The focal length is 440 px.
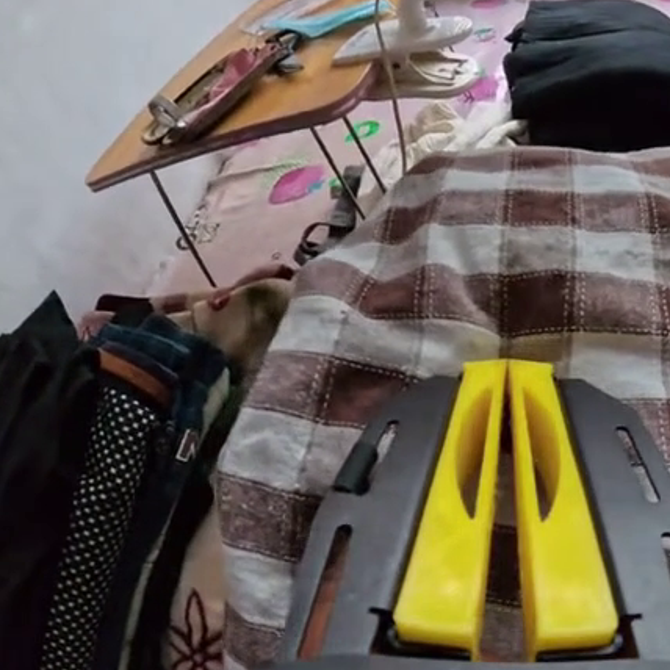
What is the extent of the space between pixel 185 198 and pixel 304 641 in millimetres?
1428

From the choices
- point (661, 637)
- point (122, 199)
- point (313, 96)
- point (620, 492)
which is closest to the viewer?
point (661, 637)

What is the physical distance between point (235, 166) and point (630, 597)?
1519 mm

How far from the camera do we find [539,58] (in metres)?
0.88

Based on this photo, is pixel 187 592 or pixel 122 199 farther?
pixel 122 199

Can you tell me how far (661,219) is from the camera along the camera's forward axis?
0.657ft

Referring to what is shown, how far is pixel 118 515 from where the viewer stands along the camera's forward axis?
1.213ft

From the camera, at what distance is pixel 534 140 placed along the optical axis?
848 millimetres

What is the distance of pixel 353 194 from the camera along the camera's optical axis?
923mm

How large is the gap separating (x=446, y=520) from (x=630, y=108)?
1022 millimetres

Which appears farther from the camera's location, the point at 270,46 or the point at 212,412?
the point at 270,46

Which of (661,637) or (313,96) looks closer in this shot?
(661,637)

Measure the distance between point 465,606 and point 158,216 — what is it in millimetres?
1354

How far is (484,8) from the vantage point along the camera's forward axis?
60.43 inches

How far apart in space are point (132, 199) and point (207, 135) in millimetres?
689

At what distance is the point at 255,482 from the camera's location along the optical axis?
20.4 centimetres

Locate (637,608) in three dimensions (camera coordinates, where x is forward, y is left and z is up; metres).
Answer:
(0.048, -0.044, -0.043)

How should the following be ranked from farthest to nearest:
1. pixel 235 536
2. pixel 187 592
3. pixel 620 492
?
pixel 187 592
pixel 235 536
pixel 620 492

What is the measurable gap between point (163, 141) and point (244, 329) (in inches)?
12.21

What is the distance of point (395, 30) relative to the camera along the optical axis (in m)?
0.55

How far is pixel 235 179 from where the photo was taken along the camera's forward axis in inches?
53.50

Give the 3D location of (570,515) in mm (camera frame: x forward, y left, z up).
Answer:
(67, -41, -33)

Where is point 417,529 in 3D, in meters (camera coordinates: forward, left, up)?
(0.074, -0.013, -0.035)
